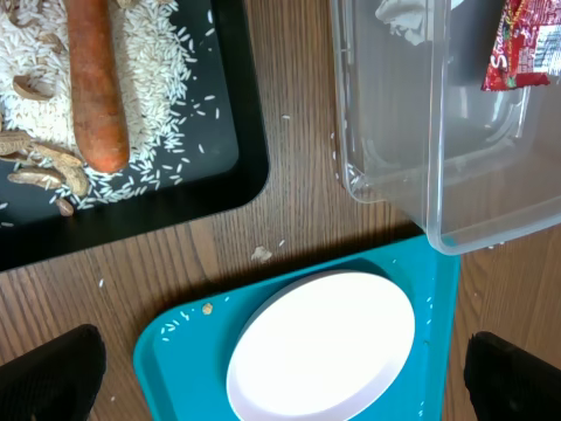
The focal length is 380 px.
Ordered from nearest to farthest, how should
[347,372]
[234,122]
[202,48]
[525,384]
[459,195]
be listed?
[525,384], [202,48], [234,122], [459,195], [347,372]

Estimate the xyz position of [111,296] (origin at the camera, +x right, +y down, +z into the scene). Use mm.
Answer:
(-123, 62, 277)

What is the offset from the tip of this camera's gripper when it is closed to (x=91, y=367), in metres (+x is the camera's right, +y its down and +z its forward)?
(-0.046, 0.003, -0.005)

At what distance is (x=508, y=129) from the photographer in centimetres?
33.4

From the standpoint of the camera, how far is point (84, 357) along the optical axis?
0.286 ft

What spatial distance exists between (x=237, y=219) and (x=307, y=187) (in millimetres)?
59

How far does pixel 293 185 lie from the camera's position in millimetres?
290

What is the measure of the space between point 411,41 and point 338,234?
15.6 cm

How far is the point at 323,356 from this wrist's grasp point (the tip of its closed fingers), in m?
0.29

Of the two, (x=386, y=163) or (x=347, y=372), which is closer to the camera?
(x=386, y=163)

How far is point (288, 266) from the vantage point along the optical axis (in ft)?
1.04

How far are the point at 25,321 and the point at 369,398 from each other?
1.072ft

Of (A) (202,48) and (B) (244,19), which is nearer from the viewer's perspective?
(B) (244,19)

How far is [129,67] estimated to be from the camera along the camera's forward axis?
8.63 inches

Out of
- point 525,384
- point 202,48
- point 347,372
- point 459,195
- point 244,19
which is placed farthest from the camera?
point 347,372

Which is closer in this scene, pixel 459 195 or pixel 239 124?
pixel 239 124

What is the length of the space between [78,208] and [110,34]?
0.11 m

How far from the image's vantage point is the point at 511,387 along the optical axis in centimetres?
7.6

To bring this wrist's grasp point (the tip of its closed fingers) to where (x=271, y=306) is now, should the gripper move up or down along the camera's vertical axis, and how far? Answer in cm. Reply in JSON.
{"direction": "down", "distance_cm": 4.5}

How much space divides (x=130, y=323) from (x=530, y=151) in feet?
1.20

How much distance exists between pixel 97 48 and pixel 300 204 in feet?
0.56

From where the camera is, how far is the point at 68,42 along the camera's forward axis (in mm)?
192

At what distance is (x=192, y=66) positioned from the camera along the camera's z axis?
0.23 metres

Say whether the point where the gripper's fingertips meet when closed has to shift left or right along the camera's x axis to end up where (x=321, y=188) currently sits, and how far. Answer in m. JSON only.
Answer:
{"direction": "right", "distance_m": 0.032}

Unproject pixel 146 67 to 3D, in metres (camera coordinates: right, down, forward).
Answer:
(-0.078, -0.084, 0.223)

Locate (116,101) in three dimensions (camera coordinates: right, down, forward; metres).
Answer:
(-0.088, -0.059, 0.205)

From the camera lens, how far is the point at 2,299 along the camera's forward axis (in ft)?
0.83
